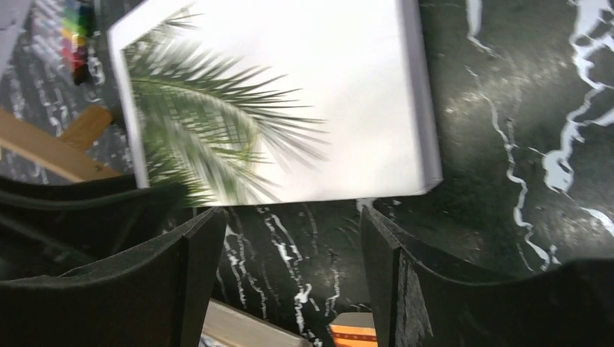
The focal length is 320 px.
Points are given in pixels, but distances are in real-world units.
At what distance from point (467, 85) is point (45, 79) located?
0.603 metres

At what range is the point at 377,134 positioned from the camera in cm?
17.4

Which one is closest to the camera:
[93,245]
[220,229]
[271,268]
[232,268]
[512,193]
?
[220,229]

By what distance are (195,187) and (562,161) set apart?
0.240m

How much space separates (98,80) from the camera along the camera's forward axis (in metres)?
0.407

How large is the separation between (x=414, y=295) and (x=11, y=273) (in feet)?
0.816

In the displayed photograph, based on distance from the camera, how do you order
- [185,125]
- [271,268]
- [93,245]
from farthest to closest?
1. [271,268]
2. [185,125]
3. [93,245]

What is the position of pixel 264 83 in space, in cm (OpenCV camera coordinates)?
(-2.7, -5.8, 20.8)

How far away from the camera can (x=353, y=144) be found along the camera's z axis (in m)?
0.182

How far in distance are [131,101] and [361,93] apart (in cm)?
22.7

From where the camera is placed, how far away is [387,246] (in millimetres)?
100

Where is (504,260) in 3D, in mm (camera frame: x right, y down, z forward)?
(110, 49, 177)

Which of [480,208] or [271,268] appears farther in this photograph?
[271,268]

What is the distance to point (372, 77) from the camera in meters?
0.170

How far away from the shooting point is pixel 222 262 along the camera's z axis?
1.040 ft

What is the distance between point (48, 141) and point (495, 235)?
1.379 feet

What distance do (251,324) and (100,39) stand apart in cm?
37.6

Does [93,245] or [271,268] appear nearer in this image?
[93,245]

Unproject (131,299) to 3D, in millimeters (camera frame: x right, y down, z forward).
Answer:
(-38, 28, 70)

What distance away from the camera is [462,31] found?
17.4 centimetres

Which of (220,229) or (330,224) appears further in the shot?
(330,224)

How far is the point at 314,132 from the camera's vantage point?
0.194 meters

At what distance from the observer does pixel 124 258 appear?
0.086m
